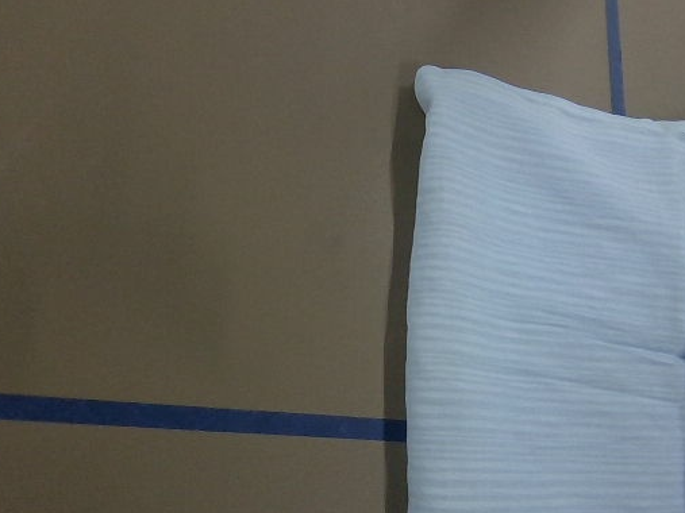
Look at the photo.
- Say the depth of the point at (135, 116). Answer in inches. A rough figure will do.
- 12 in
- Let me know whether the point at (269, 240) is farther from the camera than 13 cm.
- yes
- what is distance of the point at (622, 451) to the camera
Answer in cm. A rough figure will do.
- 32 cm
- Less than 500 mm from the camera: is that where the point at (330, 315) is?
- yes
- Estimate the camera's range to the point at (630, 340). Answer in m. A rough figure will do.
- 0.34 m
